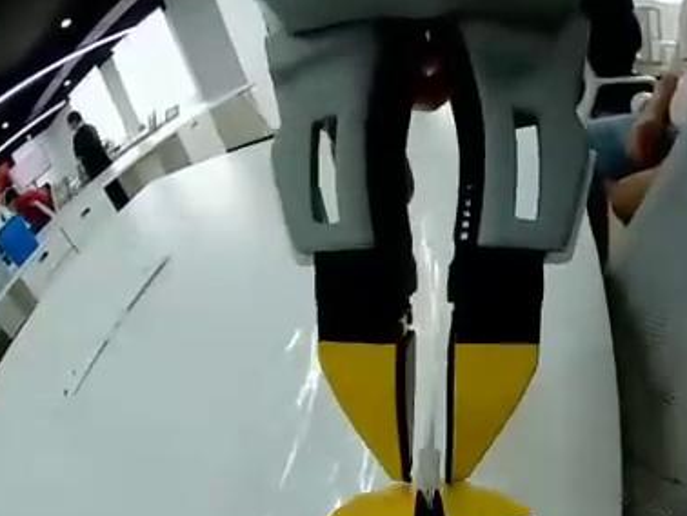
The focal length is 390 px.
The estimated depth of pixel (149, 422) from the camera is 12.0 inches.
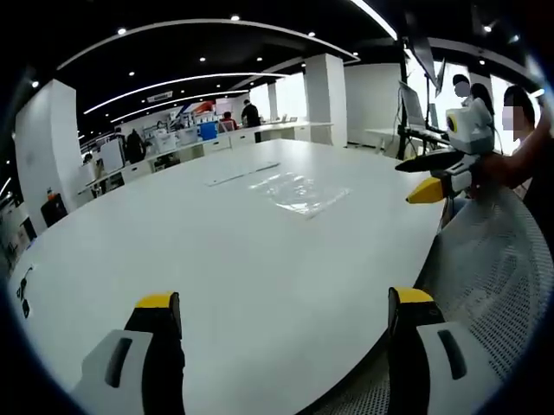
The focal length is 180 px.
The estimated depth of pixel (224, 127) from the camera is 153.4 inches.
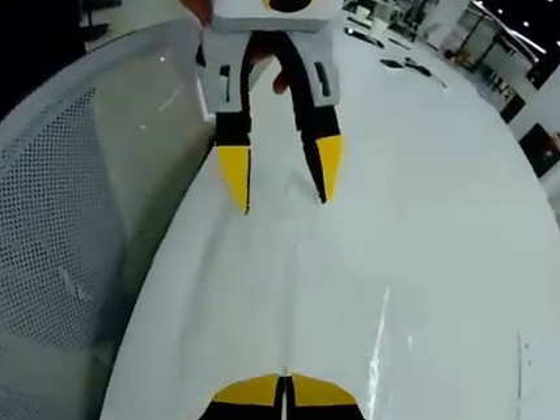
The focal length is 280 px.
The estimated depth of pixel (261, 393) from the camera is 3.2 inches.
